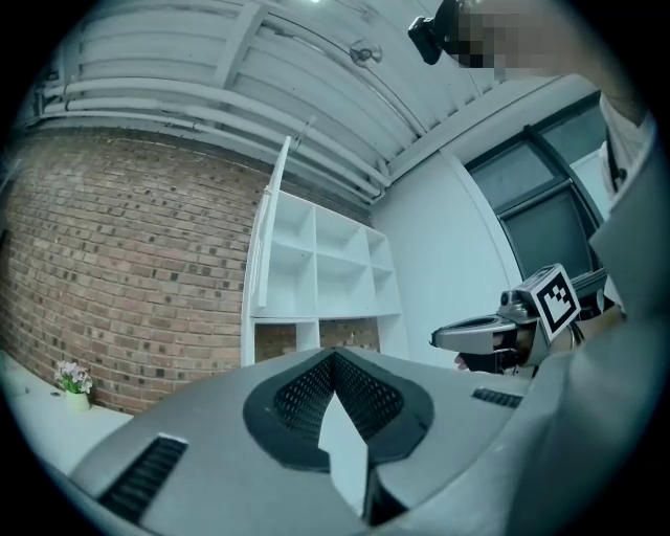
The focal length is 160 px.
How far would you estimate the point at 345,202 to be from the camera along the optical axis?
1.684 m

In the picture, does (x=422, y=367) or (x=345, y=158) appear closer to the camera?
(x=422, y=367)

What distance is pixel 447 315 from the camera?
1045 mm

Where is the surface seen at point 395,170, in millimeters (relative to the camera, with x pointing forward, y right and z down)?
(1550, 670, -1104)

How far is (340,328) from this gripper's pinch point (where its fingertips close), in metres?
1.073

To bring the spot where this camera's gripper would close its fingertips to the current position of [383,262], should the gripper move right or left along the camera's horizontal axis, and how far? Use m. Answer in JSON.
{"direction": "right", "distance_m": 0.383}

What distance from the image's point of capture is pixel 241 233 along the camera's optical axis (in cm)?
87.9

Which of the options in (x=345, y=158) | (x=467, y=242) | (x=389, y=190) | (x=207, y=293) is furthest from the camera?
(x=389, y=190)

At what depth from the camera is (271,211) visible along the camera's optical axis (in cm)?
36.3

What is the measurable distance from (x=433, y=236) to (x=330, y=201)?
1.026m

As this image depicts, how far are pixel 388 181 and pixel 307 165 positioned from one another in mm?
819

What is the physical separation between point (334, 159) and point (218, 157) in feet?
3.387

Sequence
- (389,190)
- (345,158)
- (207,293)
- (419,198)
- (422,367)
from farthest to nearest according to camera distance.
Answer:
(389,190) > (419,198) > (345,158) > (207,293) > (422,367)

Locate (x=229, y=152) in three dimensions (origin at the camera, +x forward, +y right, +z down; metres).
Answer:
(0.969, -0.858, -0.941)

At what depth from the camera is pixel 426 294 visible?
1.214 meters

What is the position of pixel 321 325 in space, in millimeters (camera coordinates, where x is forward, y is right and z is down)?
(1024, -92, 385)

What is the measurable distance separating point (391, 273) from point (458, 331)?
1.068 m

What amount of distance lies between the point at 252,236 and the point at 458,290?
1438 millimetres

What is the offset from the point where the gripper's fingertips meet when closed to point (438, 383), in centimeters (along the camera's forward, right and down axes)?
(-6.1, 3.3, -0.7)

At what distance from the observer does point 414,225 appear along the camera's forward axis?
4.614ft

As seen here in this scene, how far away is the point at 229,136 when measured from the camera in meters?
0.849

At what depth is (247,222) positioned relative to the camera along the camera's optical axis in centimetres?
92.5

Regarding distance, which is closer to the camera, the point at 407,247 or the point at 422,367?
the point at 422,367

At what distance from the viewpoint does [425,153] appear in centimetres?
128.8

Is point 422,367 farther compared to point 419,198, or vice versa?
point 419,198

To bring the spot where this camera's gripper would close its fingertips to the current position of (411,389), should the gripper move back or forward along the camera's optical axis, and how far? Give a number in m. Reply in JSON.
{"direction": "back", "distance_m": 0.062}

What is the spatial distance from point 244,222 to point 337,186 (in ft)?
3.446
